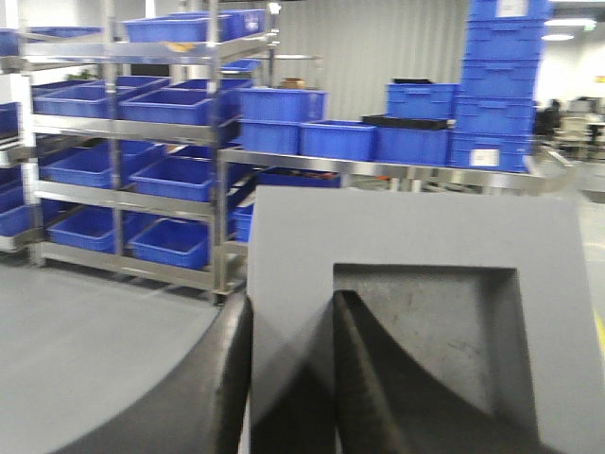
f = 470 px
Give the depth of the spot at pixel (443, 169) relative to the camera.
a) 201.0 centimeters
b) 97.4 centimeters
a) 201.0 centimeters
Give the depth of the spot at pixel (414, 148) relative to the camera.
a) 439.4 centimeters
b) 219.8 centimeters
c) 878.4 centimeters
b) 219.8 centimeters
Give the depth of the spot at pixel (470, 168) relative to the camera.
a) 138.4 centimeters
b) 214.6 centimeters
b) 214.6 centimeters
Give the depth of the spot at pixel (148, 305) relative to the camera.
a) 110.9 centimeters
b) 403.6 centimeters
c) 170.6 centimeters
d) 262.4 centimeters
d) 262.4 centimeters
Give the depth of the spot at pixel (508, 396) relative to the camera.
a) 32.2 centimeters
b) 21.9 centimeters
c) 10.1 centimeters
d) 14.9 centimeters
d) 14.9 centimeters
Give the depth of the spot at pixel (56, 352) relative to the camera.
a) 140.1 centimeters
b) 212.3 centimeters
b) 212.3 centimeters
